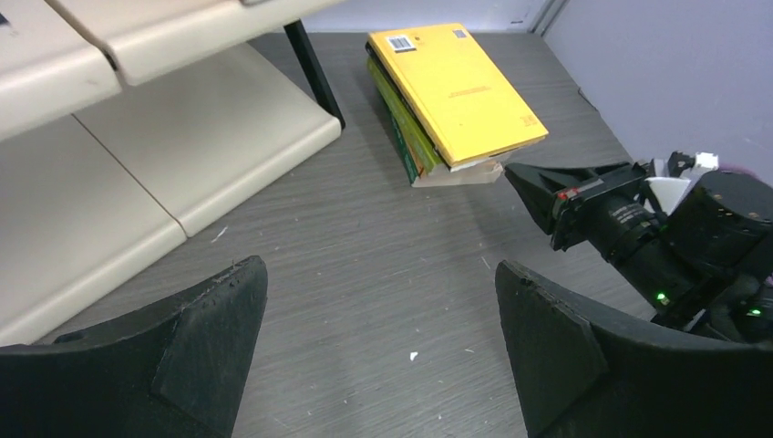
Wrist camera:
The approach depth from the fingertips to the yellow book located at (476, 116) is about 31.6 centimetres.
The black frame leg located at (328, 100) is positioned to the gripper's left.
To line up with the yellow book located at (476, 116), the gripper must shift right.
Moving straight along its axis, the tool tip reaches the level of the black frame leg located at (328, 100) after 35.6 centimetres.
